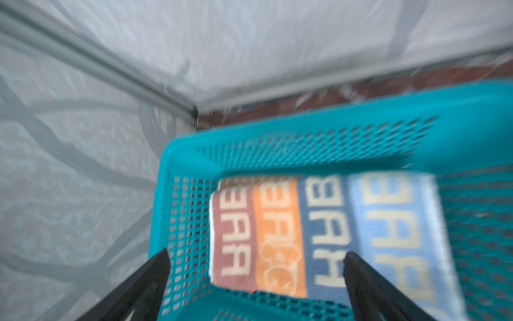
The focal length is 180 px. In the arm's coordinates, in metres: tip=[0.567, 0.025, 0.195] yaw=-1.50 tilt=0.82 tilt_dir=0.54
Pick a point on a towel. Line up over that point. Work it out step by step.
Towel: at (287, 224)
Going straight down, the gripper lands at: (305, 231)
Error right in the picture ≈ -0.021 m
Error up in the picture ≈ 0.007 m
Picture right, in the arm's axes = (cos(yaw), sin(yaw)) = (cos(-1.50), sin(-1.50)) = (0.071, -0.997)
Picture up, in the arm's axes = (-sin(yaw), cos(yaw)) = (0.997, 0.071)
Move = error right × picture right + error up × picture up = -0.021 × (0.071, -0.997) + 0.007 × (0.997, 0.071) = (0.005, 0.021) m
Goal = tip + move = (0.567, 0.025) + (0.005, 0.021) = (0.572, 0.046) m
Distance to move = √(0.005² + 0.021²) = 0.022 m
Already lined up (within 0.02 m)? 0.022 ≥ 0.02, so no
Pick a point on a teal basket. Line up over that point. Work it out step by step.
Teal basket: at (444, 133)
Going straight down, the gripper lands at: (305, 231)
Error right in the picture ≈ 0.129 m
Error up in the picture ≈ 0.083 m
Picture right, in the arm's axes = (cos(yaw), sin(yaw)) = (cos(-1.50), sin(-1.50)) = (0.071, -0.997)
Picture up, in the arm's axes = (-sin(yaw), cos(yaw)) = (0.997, 0.071)
Move = error right × picture right + error up × picture up = 0.129 × (0.071, -0.997) + 0.083 × (0.997, 0.071) = (0.092, -0.123) m
Goal = tip + move = (0.567, 0.025) + (0.092, -0.123) = (0.659, -0.098) m
Distance to move = √(0.092² + (-0.123)²) = 0.154 m
Already lined up (within 0.02 m)? 0.154 ≥ 0.02, so no
